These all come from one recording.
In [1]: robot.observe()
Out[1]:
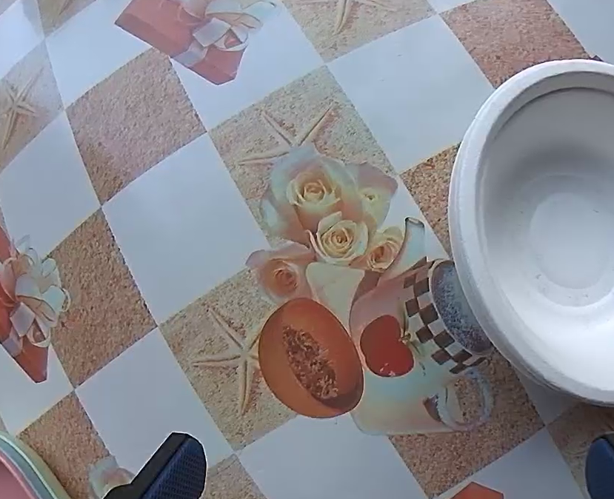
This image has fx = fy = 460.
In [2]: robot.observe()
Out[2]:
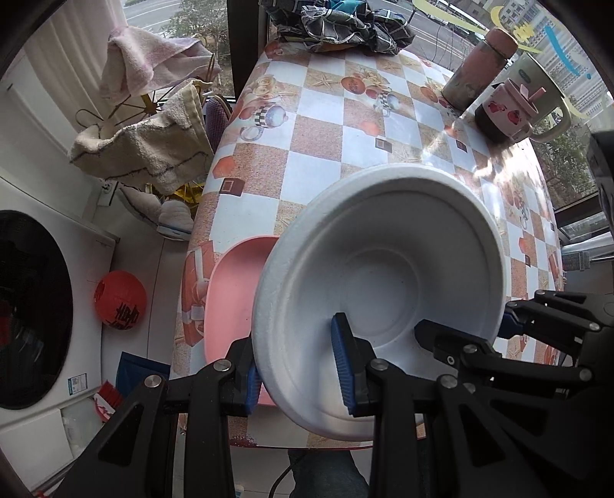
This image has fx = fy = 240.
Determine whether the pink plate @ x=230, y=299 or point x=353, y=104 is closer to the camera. the pink plate @ x=230, y=299
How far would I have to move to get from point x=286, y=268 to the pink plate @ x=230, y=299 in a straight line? 132 millimetres
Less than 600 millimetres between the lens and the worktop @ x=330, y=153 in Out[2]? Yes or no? yes
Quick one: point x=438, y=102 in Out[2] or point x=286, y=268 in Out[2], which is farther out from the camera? point x=438, y=102 in Out[2]
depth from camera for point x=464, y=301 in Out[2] 123 millimetres
